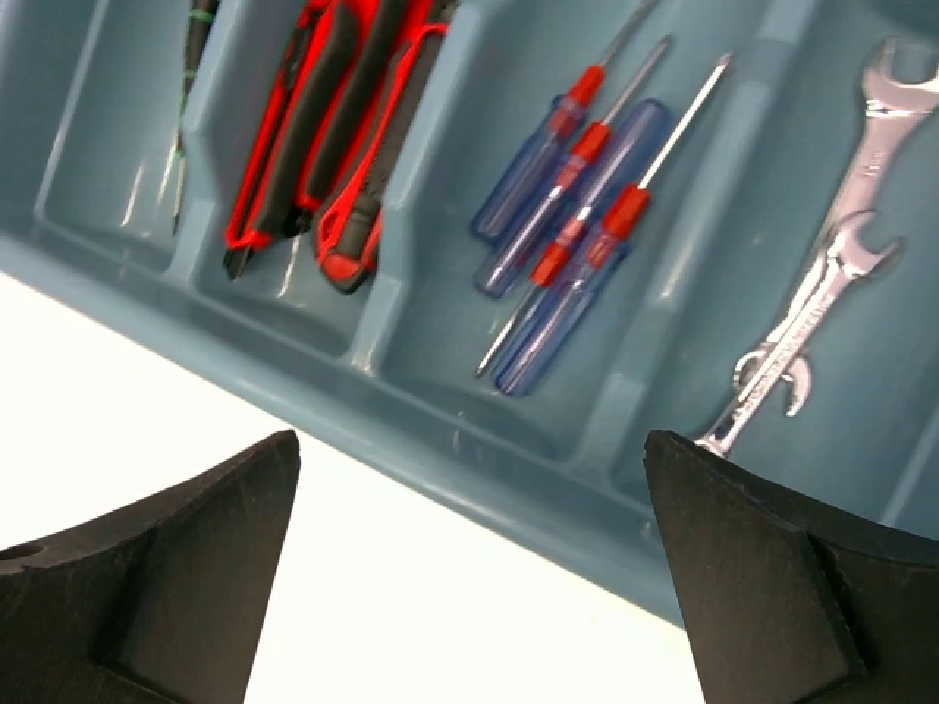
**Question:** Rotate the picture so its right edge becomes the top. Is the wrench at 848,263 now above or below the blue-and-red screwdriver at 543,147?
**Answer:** above

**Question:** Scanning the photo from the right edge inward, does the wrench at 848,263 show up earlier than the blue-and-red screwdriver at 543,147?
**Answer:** yes

